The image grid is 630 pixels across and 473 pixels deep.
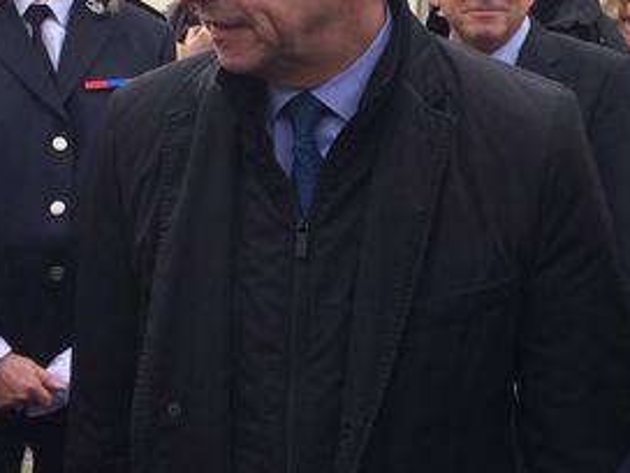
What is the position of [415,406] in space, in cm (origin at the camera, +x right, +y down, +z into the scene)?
(14, 24, 218)

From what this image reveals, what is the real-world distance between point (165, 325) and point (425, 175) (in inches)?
17.0

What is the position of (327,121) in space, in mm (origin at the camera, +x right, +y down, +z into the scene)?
(19, -171, 2311)

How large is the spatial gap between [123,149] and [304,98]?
1.02ft

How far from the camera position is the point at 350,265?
7.21 ft

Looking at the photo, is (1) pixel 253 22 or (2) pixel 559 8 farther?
(2) pixel 559 8

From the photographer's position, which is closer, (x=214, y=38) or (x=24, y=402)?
(x=214, y=38)

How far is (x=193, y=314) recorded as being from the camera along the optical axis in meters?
2.24

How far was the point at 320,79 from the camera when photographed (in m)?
2.30

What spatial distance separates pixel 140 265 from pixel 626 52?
240 cm

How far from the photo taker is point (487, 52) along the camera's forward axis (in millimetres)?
4111

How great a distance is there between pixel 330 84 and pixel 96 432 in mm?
651

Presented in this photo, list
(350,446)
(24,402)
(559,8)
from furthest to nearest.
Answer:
1. (559,8)
2. (24,402)
3. (350,446)

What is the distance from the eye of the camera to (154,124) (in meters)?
2.40

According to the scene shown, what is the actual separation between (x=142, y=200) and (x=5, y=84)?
59.9 inches

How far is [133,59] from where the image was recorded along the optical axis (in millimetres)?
3980

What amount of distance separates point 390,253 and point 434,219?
0.30 ft

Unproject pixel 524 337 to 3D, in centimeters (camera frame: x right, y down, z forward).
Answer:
(31, 15, 230)

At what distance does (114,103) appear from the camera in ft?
8.13

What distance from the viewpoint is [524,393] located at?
7.63 feet

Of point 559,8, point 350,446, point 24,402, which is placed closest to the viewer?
point 350,446

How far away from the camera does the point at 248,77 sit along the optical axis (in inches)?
90.0

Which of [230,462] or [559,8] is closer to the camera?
[230,462]
